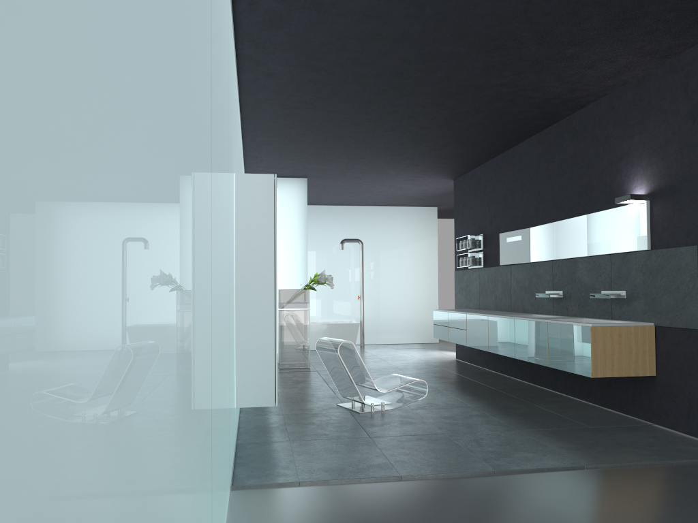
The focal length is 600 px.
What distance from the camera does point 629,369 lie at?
6.34 m

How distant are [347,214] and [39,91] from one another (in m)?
15.9

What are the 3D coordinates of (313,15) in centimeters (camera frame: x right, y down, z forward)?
(-30, -220, 512)

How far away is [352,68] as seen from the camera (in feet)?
20.8

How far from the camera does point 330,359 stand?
288 inches

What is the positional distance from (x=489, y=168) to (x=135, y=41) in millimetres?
10486

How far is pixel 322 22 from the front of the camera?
526 centimetres

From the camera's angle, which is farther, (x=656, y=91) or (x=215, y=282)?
(x=656, y=91)

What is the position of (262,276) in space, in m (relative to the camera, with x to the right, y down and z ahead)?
(-0.83, 0.02, 5.74)

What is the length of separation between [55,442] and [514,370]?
9907 millimetres

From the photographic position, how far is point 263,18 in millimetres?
5165

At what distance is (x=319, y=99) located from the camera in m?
7.35

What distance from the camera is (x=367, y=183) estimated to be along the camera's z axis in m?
13.1

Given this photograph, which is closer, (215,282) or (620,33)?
(215,282)

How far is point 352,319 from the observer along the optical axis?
15.3 metres

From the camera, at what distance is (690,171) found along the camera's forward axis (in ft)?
19.3

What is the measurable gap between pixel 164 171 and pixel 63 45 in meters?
0.65

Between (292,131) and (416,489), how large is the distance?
5840 millimetres

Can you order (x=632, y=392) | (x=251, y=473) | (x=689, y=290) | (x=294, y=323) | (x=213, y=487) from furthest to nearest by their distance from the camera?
(x=294, y=323) → (x=632, y=392) → (x=689, y=290) → (x=251, y=473) → (x=213, y=487)

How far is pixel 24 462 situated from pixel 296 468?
469cm

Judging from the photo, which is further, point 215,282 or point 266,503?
point 266,503

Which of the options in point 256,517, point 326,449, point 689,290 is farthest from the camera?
point 689,290

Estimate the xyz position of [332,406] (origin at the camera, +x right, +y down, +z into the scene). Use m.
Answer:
(-0.21, 1.66, 7.56)
